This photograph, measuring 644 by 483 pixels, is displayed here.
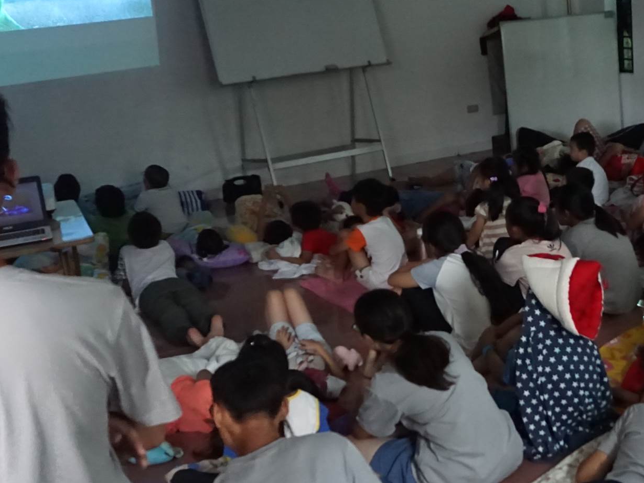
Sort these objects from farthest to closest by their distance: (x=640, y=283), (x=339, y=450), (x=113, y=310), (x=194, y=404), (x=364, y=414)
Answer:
(x=640, y=283) > (x=194, y=404) > (x=364, y=414) > (x=339, y=450) > (x=113, y=310)

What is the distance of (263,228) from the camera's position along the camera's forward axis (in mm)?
6359

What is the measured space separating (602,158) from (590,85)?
5.29ft

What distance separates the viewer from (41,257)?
220 inches

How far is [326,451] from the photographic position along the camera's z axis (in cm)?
208

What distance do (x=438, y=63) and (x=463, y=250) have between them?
438cm

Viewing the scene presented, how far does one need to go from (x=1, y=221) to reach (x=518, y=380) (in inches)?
111

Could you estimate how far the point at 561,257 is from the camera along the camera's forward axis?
3064 millimetres

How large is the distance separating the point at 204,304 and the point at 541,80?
14.3 feet

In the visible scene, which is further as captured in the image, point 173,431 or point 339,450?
point 173,431

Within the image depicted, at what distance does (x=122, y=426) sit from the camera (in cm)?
147

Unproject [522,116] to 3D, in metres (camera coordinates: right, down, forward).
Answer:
(1.66, -1.04, 7.94)

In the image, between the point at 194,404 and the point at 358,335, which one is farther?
the point at 358,335

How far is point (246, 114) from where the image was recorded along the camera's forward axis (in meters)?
7.81

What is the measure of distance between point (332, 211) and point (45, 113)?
2.36 m

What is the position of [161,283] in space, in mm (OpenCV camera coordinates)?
(-733, 198, 4691)

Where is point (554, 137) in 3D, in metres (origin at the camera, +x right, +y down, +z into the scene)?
(1.94, -0.87, 7.94)

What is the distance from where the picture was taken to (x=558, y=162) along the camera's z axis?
613 centimetres

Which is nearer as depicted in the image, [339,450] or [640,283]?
[339,450]

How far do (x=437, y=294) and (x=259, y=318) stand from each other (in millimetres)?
1252

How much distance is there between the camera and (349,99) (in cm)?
806

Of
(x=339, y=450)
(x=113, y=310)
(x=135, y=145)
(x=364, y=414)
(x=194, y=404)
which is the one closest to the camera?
(x=113, y=310)

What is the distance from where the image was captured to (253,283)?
18.1ft
